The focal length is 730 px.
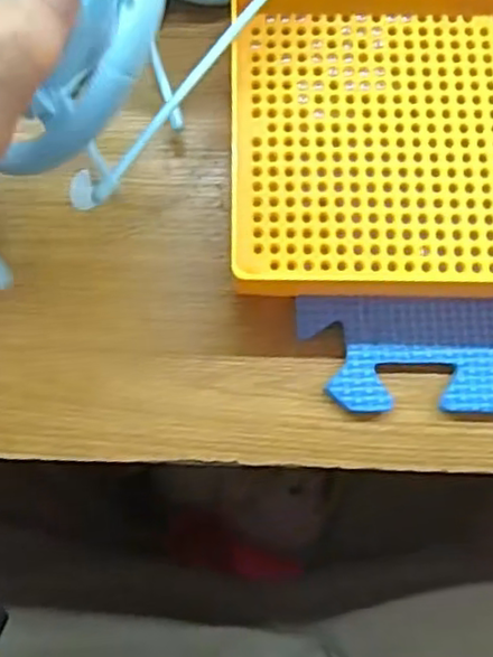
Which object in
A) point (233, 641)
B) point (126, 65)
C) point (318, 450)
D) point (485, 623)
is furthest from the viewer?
point (233, 641)

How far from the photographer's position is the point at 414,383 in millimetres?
320

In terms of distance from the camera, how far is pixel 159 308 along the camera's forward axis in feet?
1.05

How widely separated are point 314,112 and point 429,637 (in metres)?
0.29

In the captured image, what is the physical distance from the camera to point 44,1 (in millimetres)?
179

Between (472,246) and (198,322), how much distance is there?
0.12 m

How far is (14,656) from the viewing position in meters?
0.43

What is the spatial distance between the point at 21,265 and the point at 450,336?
0.19 metres

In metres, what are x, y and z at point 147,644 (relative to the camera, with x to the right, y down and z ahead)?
(-0.060, 0.185, 0.453)

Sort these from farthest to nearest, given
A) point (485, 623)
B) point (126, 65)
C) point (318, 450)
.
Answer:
point (485, 623), point (318, 450), point (126, 65)

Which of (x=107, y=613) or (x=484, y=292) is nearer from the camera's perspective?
(x=484, y=292)

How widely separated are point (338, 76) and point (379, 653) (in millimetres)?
309

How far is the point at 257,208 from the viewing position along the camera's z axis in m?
0.31

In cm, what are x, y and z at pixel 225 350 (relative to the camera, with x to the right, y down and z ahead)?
(-1.0, 0.9, 31.8)

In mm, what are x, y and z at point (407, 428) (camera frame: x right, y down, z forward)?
(66, 40, 317)

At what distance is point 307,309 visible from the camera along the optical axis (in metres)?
0.32

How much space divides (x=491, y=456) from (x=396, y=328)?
6.4 cm

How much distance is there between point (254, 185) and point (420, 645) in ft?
0.88

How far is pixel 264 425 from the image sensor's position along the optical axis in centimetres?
31.3

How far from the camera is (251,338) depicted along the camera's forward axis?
319 mm

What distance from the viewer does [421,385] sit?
12.59 inches

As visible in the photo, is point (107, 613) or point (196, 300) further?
point (107, 613)
